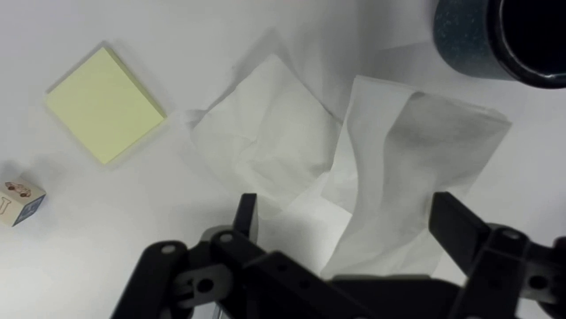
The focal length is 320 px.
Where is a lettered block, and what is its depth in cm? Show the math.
Location: (20, 201)
Endpoints: (22, 178), (22, 220)
Size in pixels = 220 - 178 = 42 px
True size ~ 4.2 cm
Depth = focal length * true size / size in pixels = 320 * 4.2 / 42 = 32.0 cm
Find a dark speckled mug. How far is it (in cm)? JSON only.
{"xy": [469, 49], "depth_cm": 23.4}
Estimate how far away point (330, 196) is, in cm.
33.5
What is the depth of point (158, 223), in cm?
34.8
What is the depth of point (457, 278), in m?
0.370
